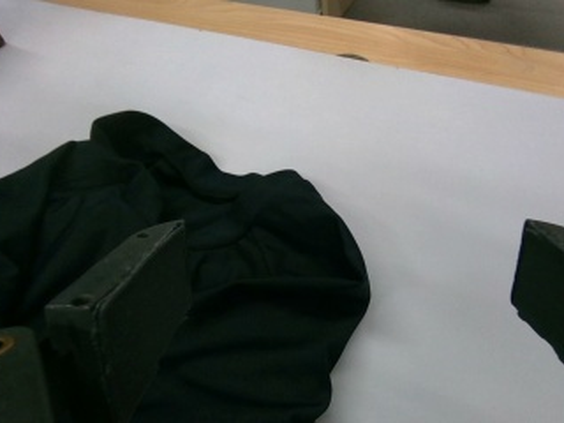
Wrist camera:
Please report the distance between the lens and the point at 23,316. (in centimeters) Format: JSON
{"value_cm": 20.4}

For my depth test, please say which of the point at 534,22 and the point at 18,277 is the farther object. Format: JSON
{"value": "point at 534,22"}

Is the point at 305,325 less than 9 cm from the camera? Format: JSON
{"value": false}

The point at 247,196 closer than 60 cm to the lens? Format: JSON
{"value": true}

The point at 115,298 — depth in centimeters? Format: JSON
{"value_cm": 6.8}

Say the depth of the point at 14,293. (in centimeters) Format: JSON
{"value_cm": 20.3}

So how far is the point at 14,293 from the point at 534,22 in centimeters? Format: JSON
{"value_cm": 174.2}

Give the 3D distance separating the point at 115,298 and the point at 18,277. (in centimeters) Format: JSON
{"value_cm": 17.5}

